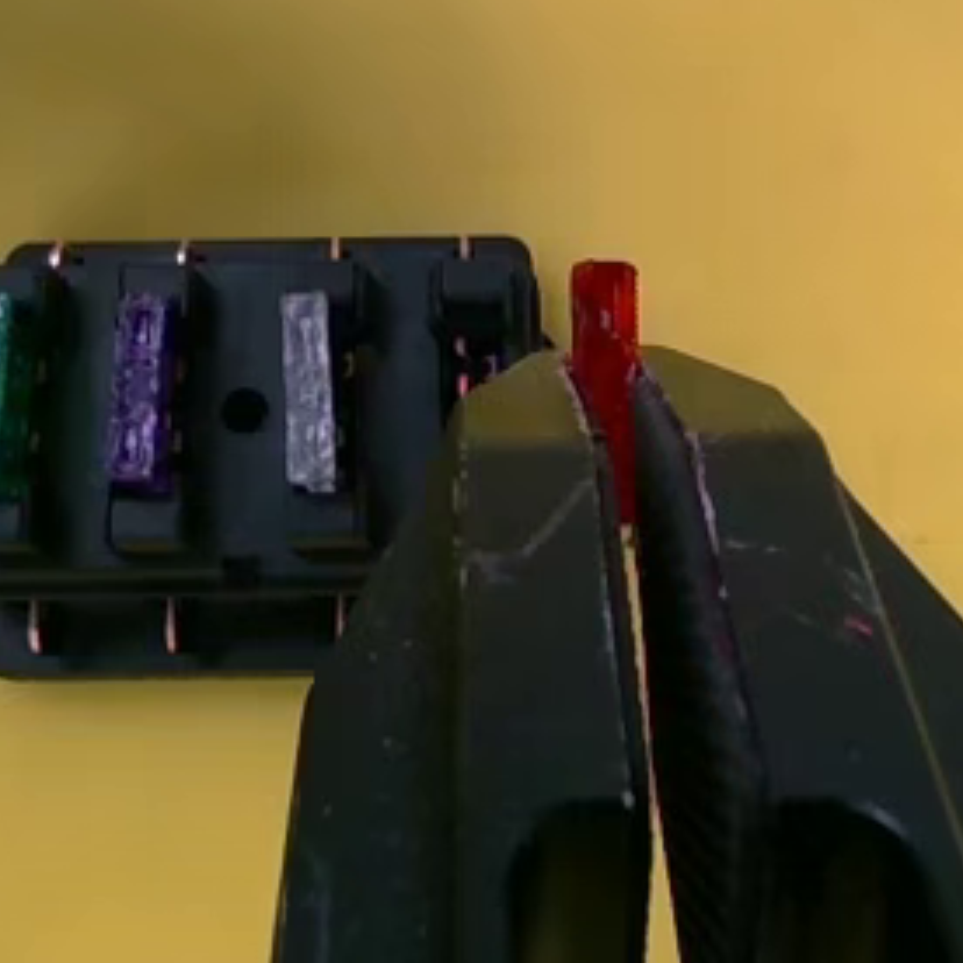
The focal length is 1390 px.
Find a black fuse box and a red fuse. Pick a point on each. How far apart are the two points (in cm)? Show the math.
Black fuse box: pixel (214, 416), depth ~ 14.4 cm
Red fuse: pixel (601, 291), depth ~ 10.4 cm
Difference in the image plane ~ 3.9 cm
Depth difference = 14.4 - 10.4 = 4.0 cm
Straight-line distance = sqrt(difference in the image plane**2 + depth difference**2) = sqrt(3.9**2 + 4.0**2) = 5.6 cm
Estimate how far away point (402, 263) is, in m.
0.153
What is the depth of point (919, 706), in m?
0.063
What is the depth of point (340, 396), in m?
0.141
